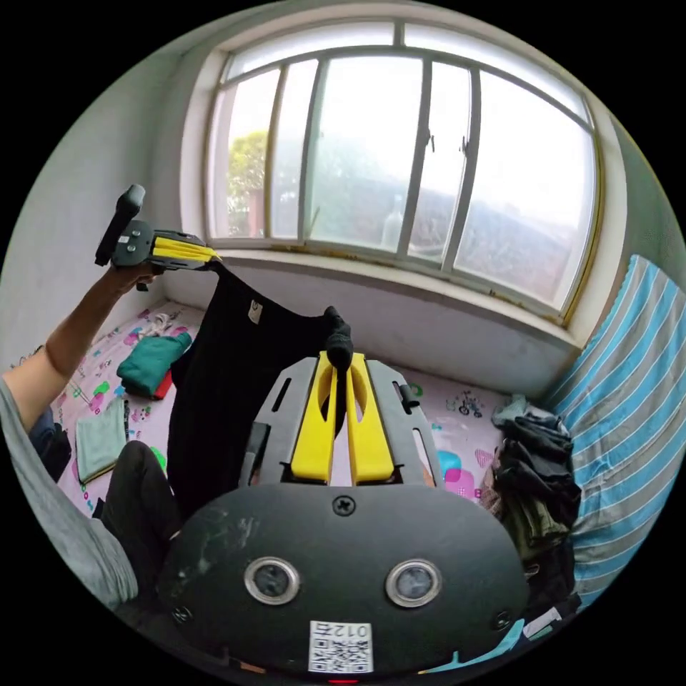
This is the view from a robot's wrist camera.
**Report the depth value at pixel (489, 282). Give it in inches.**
33.8 inches

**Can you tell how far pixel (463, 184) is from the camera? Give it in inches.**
25.2 inches

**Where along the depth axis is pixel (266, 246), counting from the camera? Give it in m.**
1.150 metres

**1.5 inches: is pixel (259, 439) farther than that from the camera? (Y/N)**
Y

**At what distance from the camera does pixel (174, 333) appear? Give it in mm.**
1164 millimetres

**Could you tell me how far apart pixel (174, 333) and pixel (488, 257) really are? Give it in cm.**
205.8 centimetres

